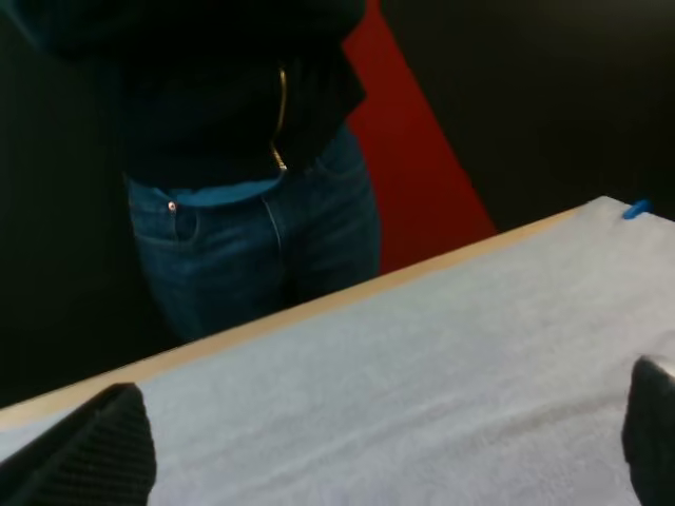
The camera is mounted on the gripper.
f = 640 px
I'm wondering how far point 583,161 is from point 559,422. (in cm)
86.5 cm
Measured from the camera, is point 373,285 farther than point 489,172? (yes/no)
no
farther from camera: point 544,44 or point 559,422?
point 544,44
Along the viewing direction, how far away is point 379,118 in cm?
112.9 cm
Give the depth of point 418,135 relative to the camera. (in cm)
117.2 cm
